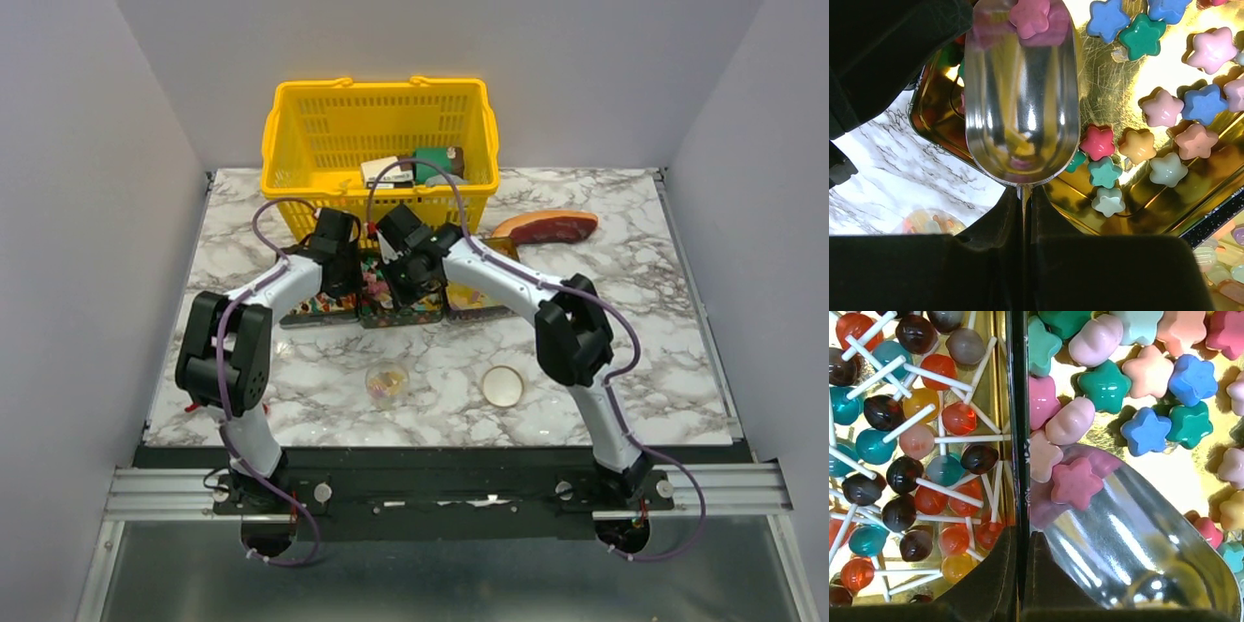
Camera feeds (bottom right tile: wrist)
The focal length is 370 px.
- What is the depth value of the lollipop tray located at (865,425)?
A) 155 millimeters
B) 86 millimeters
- A
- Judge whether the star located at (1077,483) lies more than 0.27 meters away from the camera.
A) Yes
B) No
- B
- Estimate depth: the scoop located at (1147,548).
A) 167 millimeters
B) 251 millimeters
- A
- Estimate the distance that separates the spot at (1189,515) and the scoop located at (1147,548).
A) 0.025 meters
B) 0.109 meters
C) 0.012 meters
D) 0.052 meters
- D
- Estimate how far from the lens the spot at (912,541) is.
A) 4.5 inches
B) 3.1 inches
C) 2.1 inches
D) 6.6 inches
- D
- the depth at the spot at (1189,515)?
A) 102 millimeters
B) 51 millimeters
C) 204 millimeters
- C
